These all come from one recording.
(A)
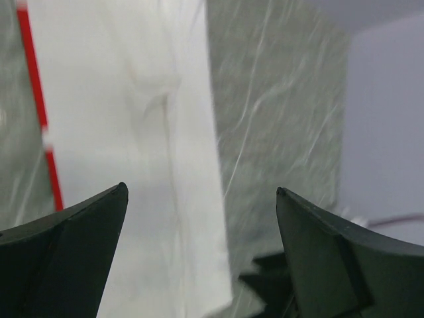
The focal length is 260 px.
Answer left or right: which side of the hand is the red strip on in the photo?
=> Left
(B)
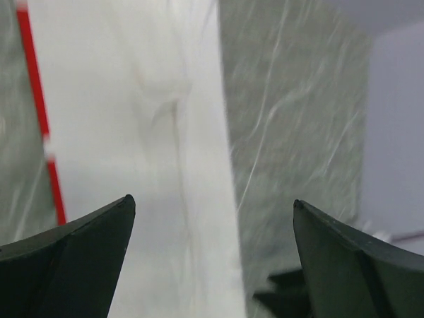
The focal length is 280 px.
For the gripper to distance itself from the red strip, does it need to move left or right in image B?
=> Right
